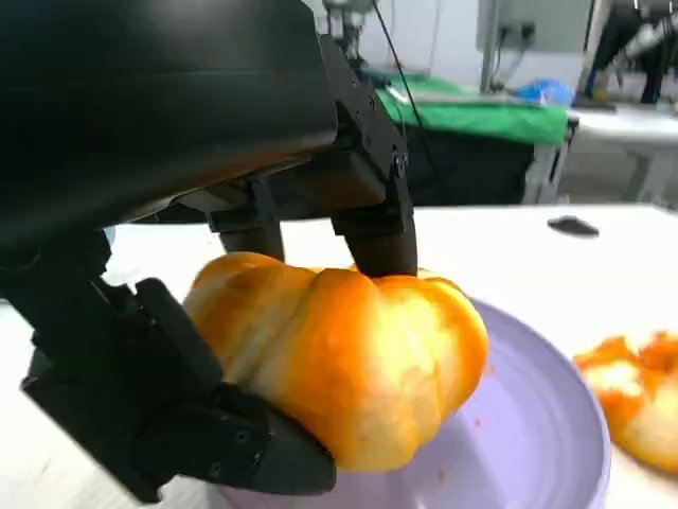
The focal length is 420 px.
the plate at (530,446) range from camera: 202 millimetres
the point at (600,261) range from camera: 433 millimetres
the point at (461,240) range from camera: 469 millimetres
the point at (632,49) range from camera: 1945 millimetres
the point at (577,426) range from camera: 197 millimetres
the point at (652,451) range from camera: 194 millimetres
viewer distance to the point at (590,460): 176 millimetres
